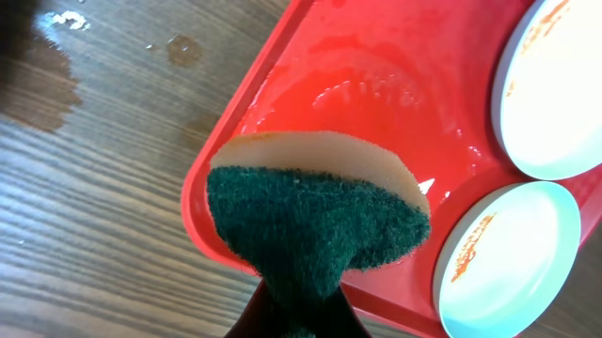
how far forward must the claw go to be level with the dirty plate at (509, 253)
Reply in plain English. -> 18.2 cm ahead.
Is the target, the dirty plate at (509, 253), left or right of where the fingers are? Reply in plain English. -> Confirmed: right.
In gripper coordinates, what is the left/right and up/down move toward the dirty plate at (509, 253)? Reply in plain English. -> It's 22.3 cm right and 15.1 cm down.
